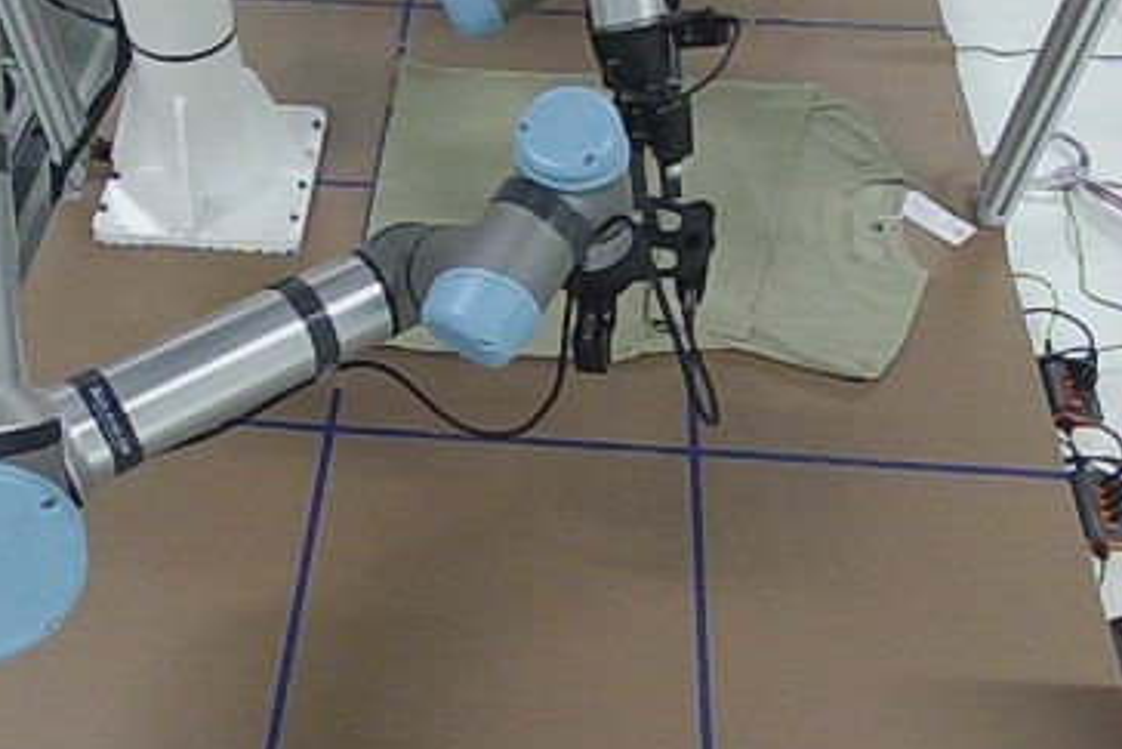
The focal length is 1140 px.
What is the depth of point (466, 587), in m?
1.137
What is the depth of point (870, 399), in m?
1.280
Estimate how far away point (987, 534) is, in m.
1.177
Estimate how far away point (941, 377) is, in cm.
130.0
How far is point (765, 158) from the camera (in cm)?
150.7
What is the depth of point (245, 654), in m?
1.096
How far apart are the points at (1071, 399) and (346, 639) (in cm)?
91.8
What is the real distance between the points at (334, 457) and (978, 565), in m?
0.677
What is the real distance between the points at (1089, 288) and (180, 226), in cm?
119.1
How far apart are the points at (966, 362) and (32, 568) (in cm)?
107.5
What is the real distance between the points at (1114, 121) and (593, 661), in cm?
127.3
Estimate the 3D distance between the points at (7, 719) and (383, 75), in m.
1.010
